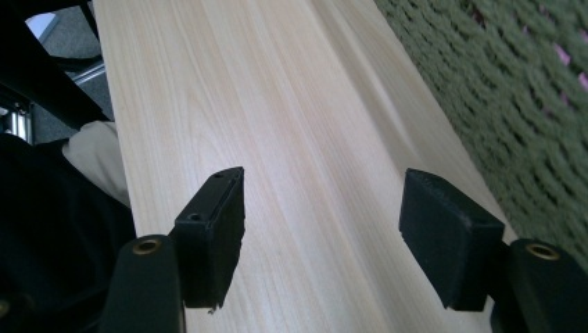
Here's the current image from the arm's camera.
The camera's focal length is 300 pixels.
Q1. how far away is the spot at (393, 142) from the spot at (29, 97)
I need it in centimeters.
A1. 54

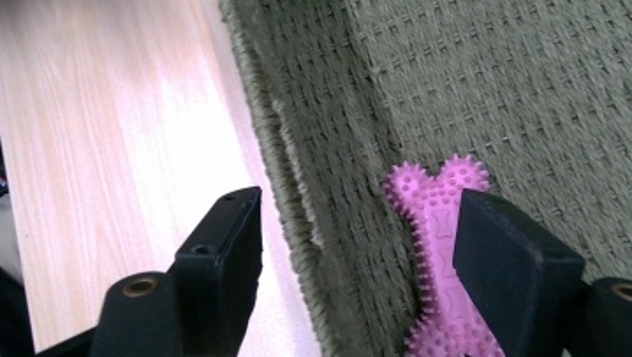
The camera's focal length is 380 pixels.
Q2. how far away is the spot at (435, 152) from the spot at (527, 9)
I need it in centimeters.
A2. 11

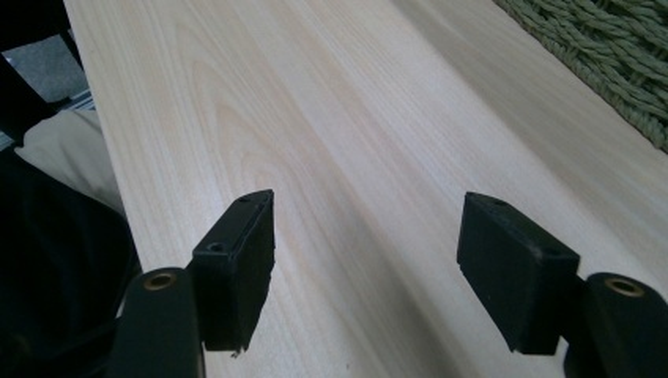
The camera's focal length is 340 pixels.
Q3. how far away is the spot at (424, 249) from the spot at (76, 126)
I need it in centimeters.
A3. 33

